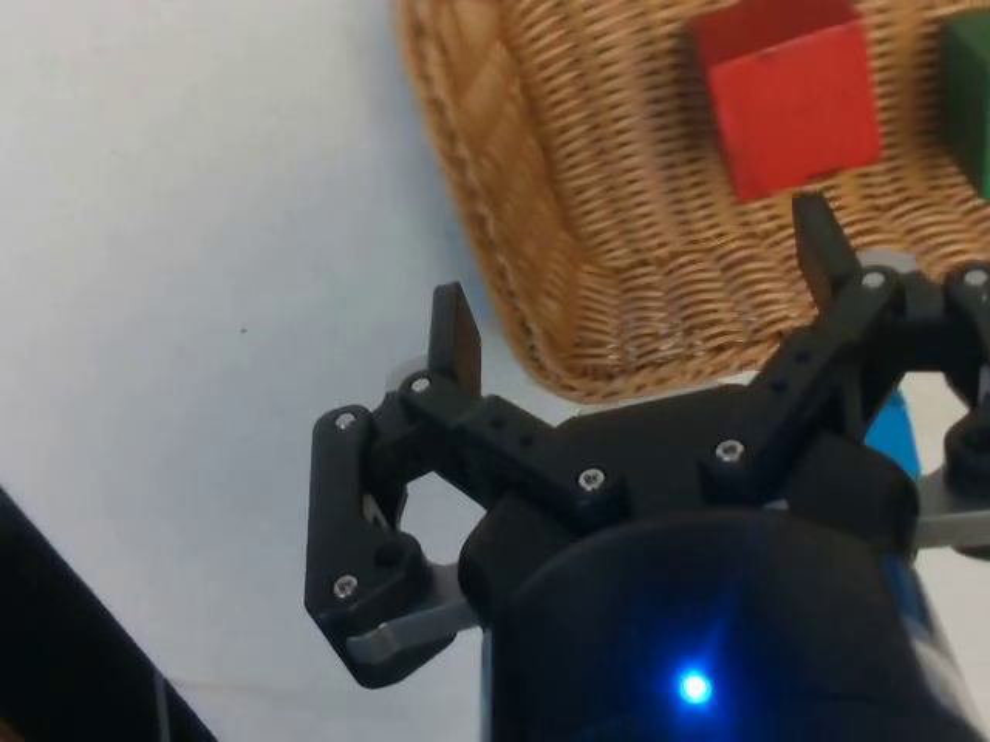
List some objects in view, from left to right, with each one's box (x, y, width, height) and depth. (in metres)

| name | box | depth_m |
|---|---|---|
| wicker basket | [398, 0, 592, 400] | 0.403 |
| red cube | [691, 0, 191, 201] | 0.303 |
| blue object | [866, 391, 54, 87] | 0.422 |

